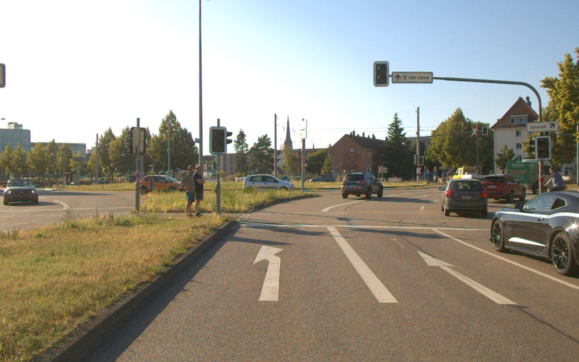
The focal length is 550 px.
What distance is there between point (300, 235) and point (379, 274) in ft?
18.0

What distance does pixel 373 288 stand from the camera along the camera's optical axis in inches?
299

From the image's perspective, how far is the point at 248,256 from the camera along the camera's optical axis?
10.3m

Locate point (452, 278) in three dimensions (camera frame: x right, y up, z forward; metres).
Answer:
(2.54, -1.44, 8.49)

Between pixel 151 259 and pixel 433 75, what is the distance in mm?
17486

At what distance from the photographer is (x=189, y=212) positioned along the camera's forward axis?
64.0ft

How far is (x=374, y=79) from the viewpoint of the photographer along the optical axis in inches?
892

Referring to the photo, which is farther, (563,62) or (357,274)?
(563,62)

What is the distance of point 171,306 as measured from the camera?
6337 mm

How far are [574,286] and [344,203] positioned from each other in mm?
21260

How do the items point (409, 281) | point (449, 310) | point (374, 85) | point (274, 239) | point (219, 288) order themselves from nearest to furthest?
point (449, 310), point (219, 288), point (409, 281), point (274, 239), point (374, 85)

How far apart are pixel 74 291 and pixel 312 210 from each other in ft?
58.8

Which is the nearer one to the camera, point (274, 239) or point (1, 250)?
point (1, 250)

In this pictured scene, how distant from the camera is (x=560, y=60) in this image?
3154cm

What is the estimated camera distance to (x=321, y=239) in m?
13.4

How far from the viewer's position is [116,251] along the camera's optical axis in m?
9.58

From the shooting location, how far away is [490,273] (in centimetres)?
885

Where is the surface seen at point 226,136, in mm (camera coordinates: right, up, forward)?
(-2335, 1560, 20386)

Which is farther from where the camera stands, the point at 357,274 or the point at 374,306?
the point at 357,274

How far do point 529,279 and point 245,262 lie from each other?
4.65 metres

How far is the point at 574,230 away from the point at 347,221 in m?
10.2

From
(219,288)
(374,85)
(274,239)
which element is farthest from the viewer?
(374,85)

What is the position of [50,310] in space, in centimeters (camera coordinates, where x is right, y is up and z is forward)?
(-222, -115, 512)
